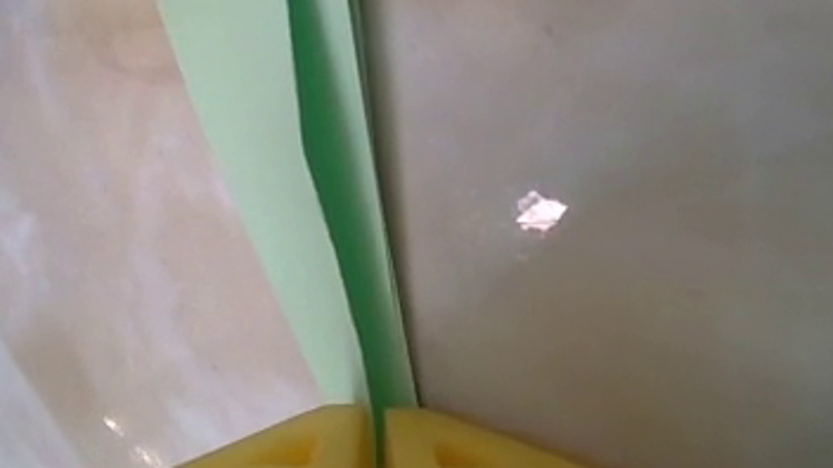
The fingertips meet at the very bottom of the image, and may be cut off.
Which way, up or down in its own camera frame, should the end effector shift to point directly at the green paper sheet located at (337, 135)?
A) down B) up
B
